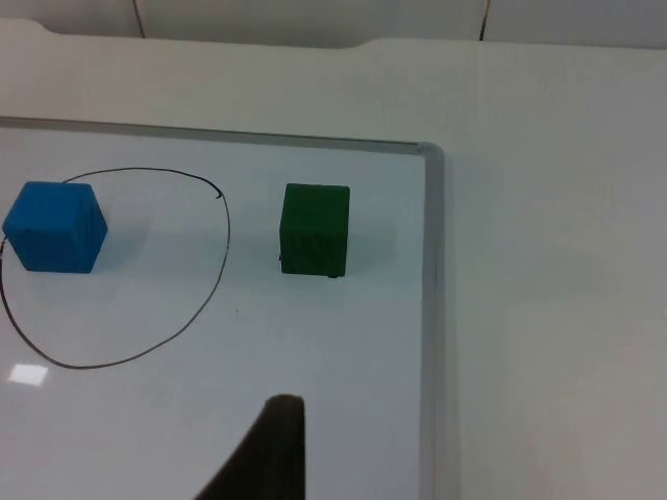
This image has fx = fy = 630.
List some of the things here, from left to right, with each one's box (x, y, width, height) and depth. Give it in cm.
whiteboard: [0, 127, 427, 373]; 40.4 cm
blue cube: [2, 182, 105, 91]; 45.0 cm
green cube: [279, 183, 71, 94]; 44.8 cm

